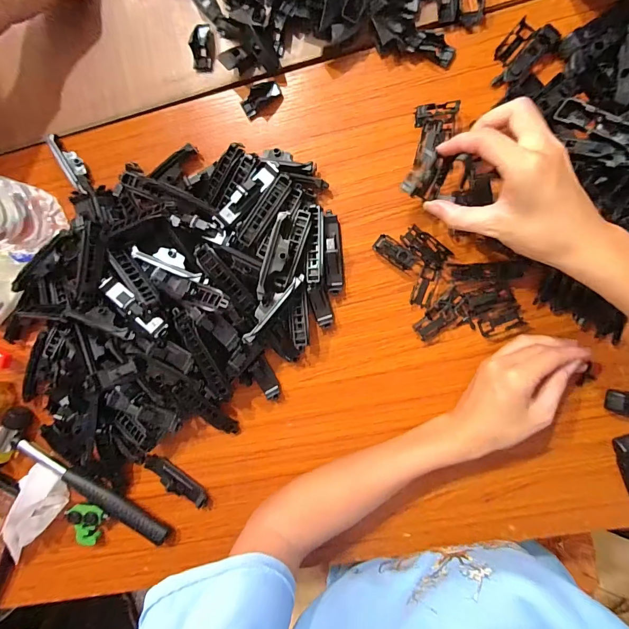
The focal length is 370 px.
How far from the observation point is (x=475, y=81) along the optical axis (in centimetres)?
34.5

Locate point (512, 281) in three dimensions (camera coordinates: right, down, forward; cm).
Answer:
(18.8, -3.1, 34.6)

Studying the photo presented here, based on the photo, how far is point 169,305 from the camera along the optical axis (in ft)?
1.13

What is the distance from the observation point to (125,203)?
34.9 centimetres

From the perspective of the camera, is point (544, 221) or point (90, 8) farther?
point (90, 8)

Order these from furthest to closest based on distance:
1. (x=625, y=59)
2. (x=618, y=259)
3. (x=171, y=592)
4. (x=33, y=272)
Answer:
(x=33, y=272)
(x=625, y=59)
(x=171, y=592)
(x=618, y=259)

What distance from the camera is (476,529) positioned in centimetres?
36.6

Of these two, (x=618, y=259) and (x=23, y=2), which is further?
(x=23, y=2)

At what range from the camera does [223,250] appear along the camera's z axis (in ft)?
1.12

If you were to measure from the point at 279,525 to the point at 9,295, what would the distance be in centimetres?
36.3

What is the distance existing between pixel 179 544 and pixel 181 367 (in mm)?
211

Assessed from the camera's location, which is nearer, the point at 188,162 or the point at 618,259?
the point at 618,259

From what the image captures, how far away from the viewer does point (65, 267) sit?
1.241 feet

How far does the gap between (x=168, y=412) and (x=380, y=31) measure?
419 mm

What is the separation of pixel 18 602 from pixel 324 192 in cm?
58.4

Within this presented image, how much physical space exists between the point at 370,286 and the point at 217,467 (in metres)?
0.25

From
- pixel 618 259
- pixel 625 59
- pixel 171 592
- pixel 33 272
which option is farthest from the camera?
pixel 33 272

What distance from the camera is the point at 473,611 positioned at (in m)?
0.24

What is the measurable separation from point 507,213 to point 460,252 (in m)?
0.09

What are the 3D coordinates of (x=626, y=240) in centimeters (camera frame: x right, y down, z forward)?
(21.2, -5.0, 24.8)

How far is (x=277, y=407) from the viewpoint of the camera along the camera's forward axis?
37.8cm

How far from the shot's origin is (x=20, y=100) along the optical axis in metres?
0.40

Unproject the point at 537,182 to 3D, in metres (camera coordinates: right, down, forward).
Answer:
(0.147, -0.087, 0.242)
